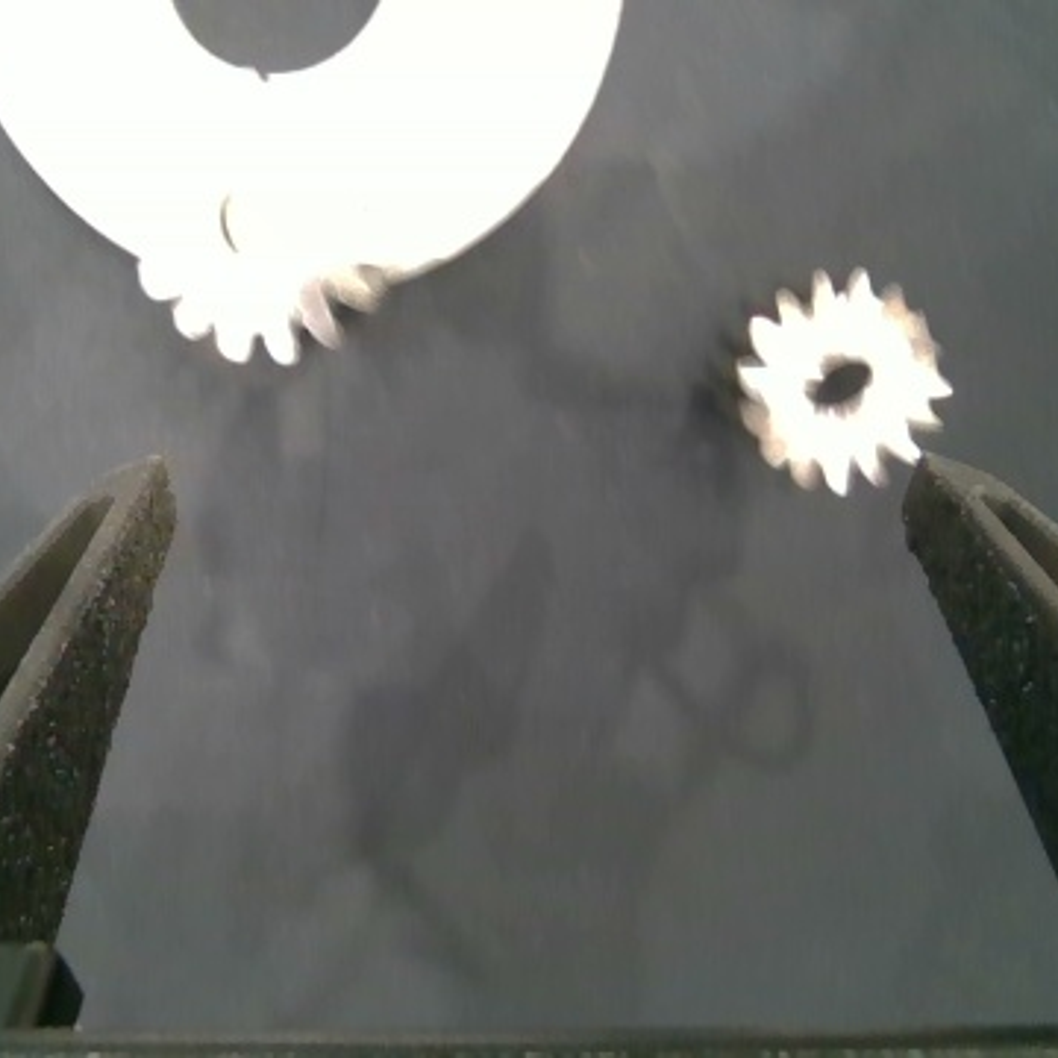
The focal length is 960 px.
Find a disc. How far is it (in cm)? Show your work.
Position in the image: (498, 133)
Endpoints: (13, 139), (571, 139)
Size in pixels = 571 - 13 = 558 px
True size ~ 12.1 cm
Depth = focal length * true size / size in pixels = 960 * 12.1 / 558 = 20.8 cm
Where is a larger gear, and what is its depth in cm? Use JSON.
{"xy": [268, 280], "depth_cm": 21.5}
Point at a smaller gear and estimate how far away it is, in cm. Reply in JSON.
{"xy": [844, 383], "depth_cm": 20.3}
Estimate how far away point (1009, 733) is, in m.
0.10
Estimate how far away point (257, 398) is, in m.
0.23
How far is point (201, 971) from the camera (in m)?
0.28
